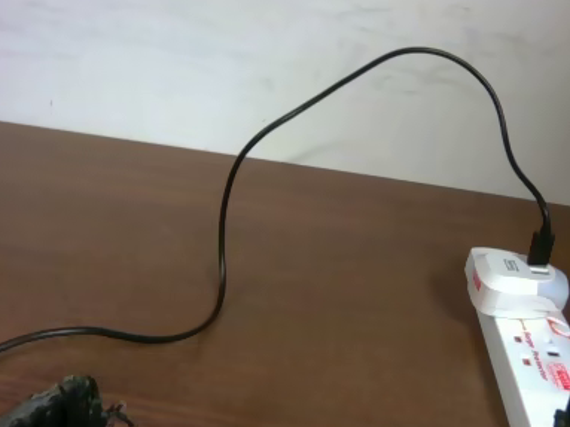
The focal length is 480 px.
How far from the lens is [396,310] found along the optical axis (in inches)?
15.18

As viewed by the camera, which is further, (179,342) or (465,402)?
(179,342)

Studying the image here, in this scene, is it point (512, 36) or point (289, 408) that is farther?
point (512, 36)

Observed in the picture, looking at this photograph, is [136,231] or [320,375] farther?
[136,231]

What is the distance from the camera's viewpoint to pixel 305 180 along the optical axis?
1.933ft

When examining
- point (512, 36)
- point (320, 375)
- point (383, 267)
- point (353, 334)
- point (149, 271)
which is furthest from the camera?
point (512, 36)

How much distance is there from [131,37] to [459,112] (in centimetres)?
39.6

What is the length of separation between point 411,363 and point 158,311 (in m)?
0.188

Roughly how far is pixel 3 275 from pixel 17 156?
0.231 metres

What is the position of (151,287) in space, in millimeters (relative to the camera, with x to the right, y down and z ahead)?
(-103, 58, 388)

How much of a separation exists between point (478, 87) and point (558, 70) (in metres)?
0.093

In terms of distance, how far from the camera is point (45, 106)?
2.093 ft

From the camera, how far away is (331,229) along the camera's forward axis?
489mm

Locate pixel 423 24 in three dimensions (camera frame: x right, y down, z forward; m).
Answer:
(0.156, -0.212, 0.533)

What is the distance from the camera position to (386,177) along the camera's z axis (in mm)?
618

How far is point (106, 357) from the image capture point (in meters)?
0.321

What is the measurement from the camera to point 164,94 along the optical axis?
61.0 centimetres

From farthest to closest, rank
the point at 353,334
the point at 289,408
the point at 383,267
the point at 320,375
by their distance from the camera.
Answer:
the point at 383,267
the point at 353,334
the point at 320,375
the point at 289,408

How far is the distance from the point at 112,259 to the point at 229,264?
0.096m

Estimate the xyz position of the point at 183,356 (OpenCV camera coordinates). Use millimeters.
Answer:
(-66, 95, 327)

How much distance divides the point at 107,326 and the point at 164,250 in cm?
10.0

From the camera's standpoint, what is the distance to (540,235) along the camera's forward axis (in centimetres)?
34.1

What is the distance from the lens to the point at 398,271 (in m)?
0.434
